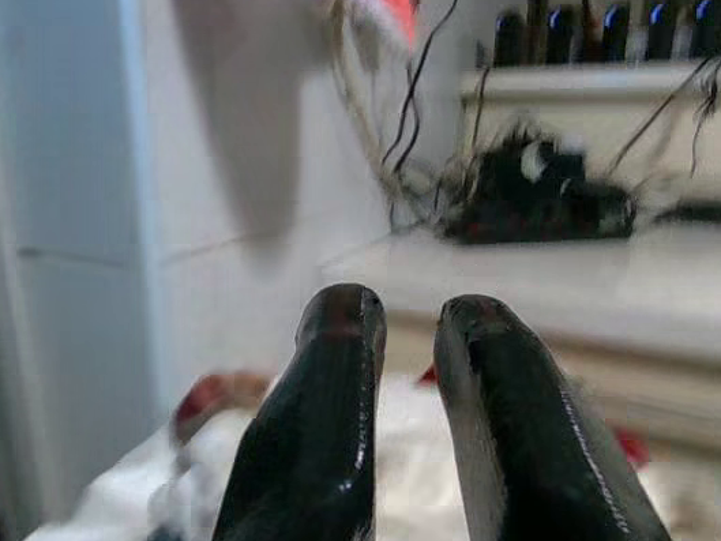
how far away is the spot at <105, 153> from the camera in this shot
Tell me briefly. I'd say 35.5 centimetres.
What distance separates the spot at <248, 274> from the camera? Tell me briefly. 45.8 centimetres from the camera.
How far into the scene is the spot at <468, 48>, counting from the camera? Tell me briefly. It's 91.0 centimetres away.
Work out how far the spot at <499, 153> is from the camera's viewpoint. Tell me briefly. 83.5 centimetres from the camera.
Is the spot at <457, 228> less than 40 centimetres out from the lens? No
